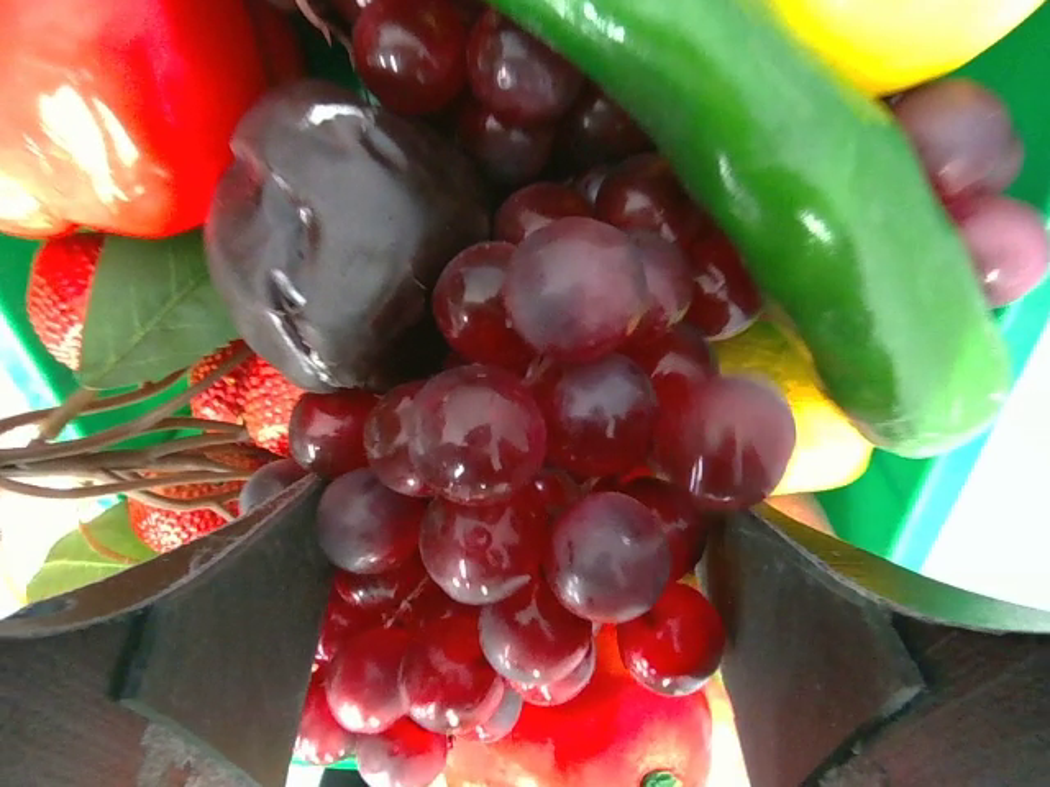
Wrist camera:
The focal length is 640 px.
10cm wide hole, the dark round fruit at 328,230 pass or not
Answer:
yes
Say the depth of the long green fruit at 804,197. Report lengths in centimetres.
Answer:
8.8cm
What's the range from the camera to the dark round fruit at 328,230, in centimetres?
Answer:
10.4cm
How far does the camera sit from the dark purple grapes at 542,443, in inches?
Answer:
3.7in
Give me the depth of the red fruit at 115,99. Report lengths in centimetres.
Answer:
11.1cm
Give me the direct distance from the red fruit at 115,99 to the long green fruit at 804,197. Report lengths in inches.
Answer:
4.5in
